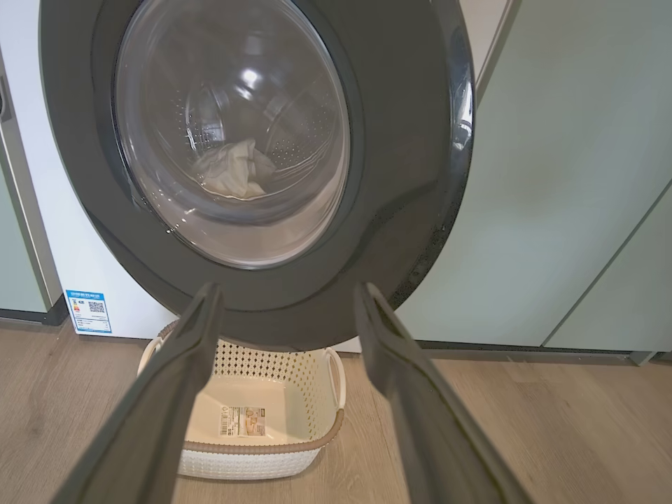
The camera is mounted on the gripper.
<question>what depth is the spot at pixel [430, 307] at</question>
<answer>The estimated depth of the spot at pixel [430, 307] from the camera is 28 inches.</answer>
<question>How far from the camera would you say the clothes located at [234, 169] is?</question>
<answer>From where the picture was taken, the clothes located at [234, 169] are about 19 inches away.</answer>
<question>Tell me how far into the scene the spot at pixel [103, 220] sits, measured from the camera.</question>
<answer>By my estimate, the spot at pixel [103, 220] is 17 inches from the camera.</answer>
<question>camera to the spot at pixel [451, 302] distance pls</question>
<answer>Seen from the camera, the spot at pixel [451, 302] lies at a depth of 28 inches.</answer>
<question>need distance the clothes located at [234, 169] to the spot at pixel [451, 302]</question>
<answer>The direct distance between the clothes located at [234, 169] and the spot at pixel [451, 302] works out to 19 inches.</answer>
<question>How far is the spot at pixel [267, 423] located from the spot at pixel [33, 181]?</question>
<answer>From the spot at pixel [267, 423] to the spot at pixel [33, 181] it is 21 inches.</answer>
